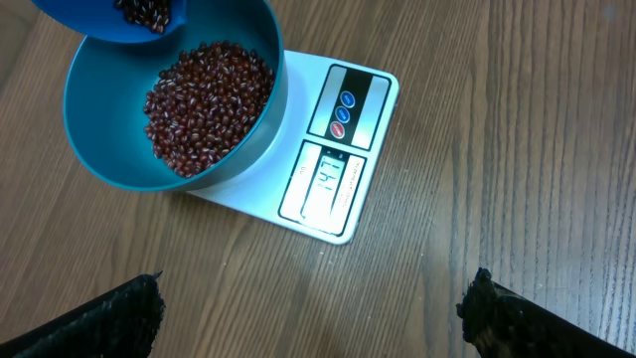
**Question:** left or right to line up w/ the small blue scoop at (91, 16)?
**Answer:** Should be left.

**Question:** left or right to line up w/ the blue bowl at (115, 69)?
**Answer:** Should be left.

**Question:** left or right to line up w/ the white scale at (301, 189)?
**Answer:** Should be left.

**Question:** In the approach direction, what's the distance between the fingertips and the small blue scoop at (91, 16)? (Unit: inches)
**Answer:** 7.7 in or so.

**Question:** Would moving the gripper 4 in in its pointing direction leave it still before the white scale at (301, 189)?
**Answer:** yes

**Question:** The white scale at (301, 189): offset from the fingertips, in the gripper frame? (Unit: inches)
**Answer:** The TCP reaches the white scale at (301, 189) after a tool-frame translation of 0.6 in to the left, 2.0 in down and 6.5 in forward.

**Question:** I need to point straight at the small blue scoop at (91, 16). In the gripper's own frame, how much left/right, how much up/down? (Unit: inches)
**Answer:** The gripper should go 6.6 in to the left and 3.0 in up.

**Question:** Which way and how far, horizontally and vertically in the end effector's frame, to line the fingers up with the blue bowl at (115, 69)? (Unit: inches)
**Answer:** The in-plane displacement from the gripper axis to the blue bowl at (115, 69) amounts to 6.5 in to the left and 1.5 in up.

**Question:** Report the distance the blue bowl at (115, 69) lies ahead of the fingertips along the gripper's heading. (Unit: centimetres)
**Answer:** Estimated 20.4 cm.

